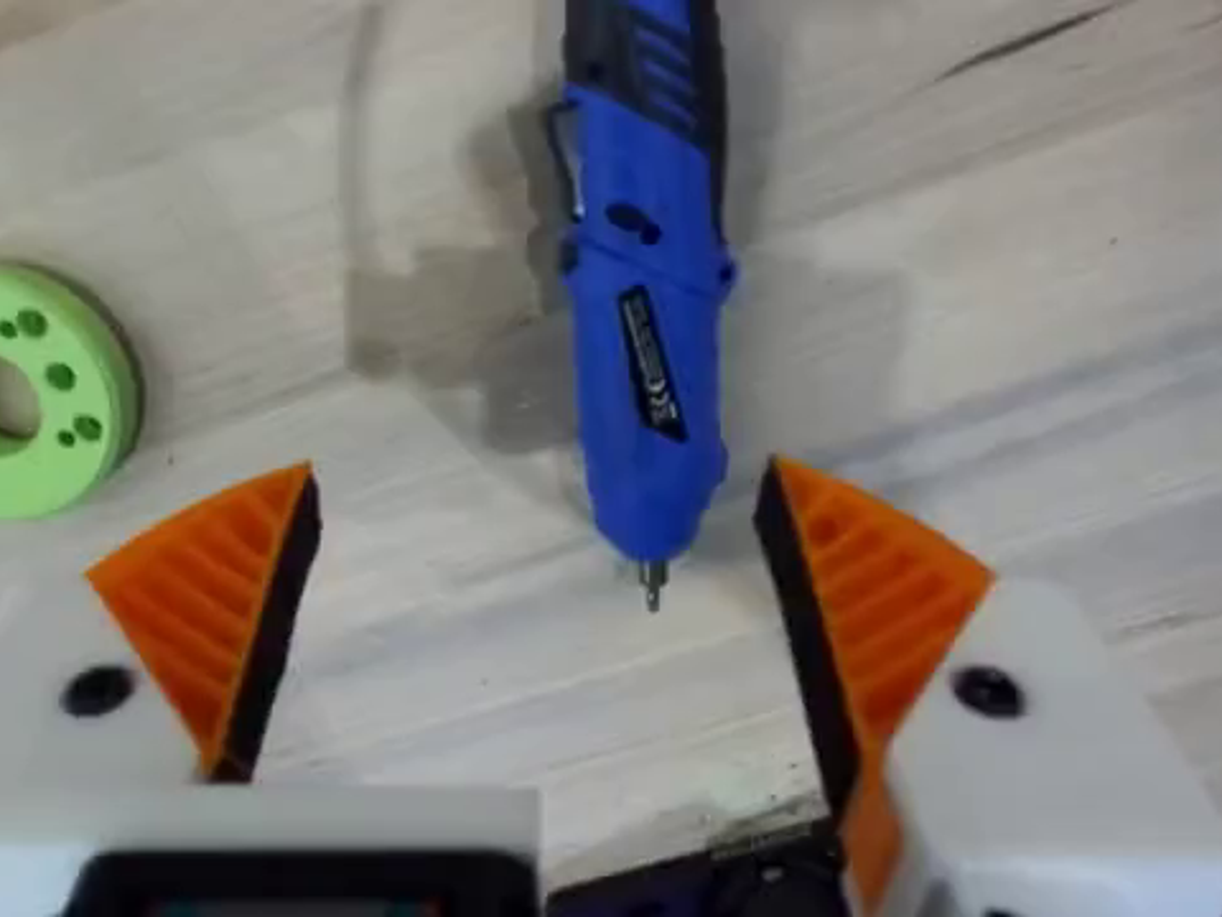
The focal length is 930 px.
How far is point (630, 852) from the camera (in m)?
0.407
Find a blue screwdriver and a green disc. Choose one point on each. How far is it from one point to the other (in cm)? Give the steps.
Blue screwdriver: at (640, 284), depth ≈ 27.9 cm
Green disc: at (1, 390), depth ≈ 33.2 cm
Gap in the image plane ≈ 22.3 cm
Depth gap = 33.2 − 27.9 = 5.3 cm
Total distance = √(gap in the image plane² + depth gap²) = √(22.3² + 5.3²) = 22.9 cm
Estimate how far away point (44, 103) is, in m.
0.301
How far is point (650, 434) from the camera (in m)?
0.293
